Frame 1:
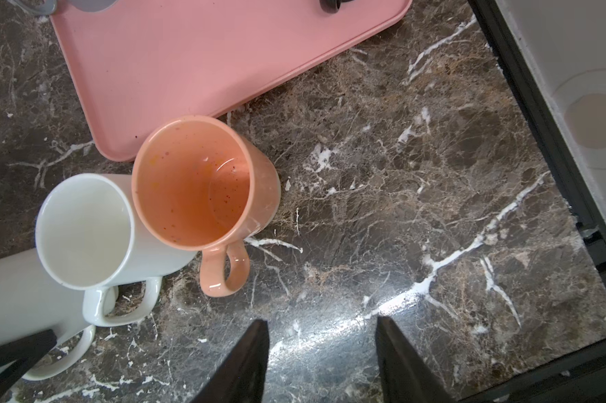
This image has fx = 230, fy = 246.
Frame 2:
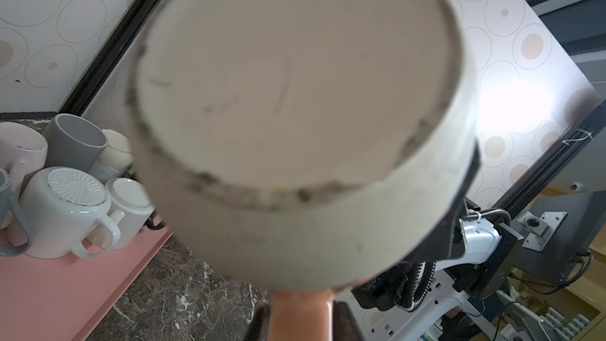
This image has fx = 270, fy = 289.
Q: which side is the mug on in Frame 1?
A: Left
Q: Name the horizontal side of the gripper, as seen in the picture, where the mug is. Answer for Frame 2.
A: Left
